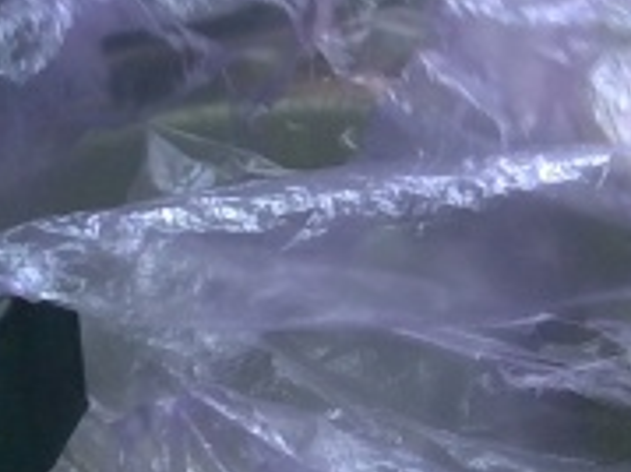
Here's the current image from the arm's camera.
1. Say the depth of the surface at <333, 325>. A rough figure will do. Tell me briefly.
Seen from the camera, the surface at <333, 325> lies at a depth of 120 mm.
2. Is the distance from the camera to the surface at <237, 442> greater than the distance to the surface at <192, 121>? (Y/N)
N
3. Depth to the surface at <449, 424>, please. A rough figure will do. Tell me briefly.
In this image, the depth of the surface at <449, 424> is roughly 121 mm.
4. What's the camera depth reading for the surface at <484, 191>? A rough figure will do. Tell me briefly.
In this image, the depth of the surface at <484, 191> is roughly 114 mm.
